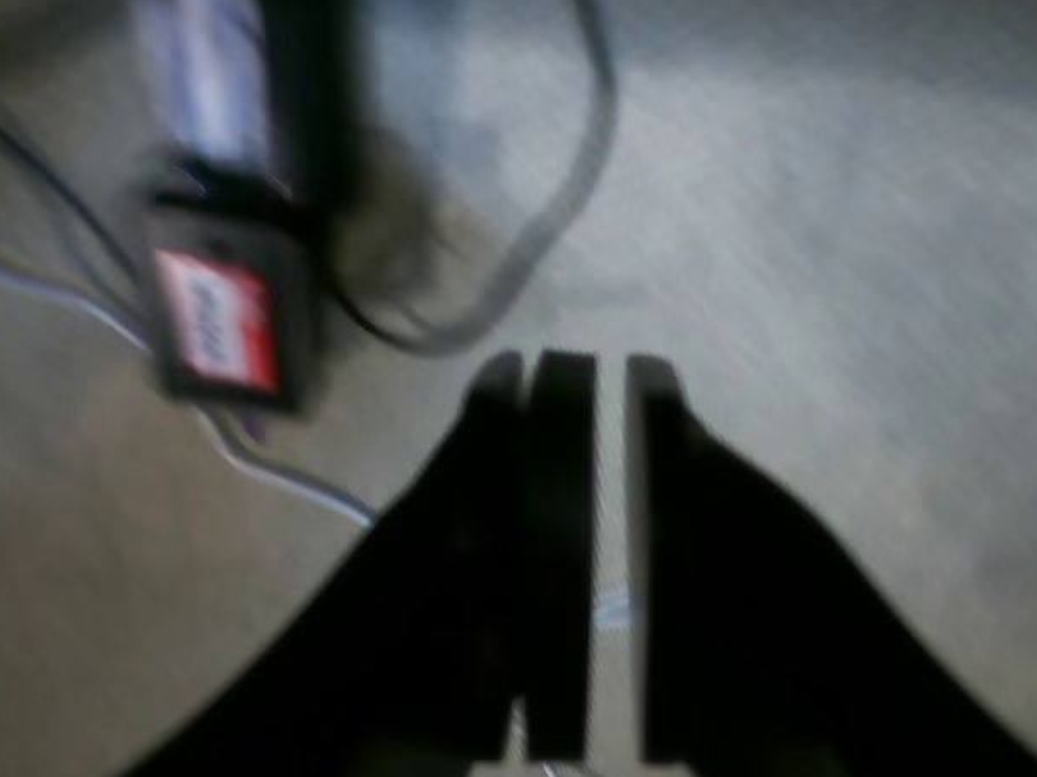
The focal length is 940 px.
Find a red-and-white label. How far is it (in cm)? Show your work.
Position in the image: (218, 291)
Edge pixels: (210, 260), (224, 382)
Apparent size = √((224 − 210)² + (382 − 260)²) = 123 px
Real size ≈ 7.8 cm
Distance from the camera = focal length × real size ÷ apparent size = 940 × 7.8 ÷ 123 = 59.6 cm
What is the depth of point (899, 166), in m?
0.60
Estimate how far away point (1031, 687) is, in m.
0.96
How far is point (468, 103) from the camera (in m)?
0.58
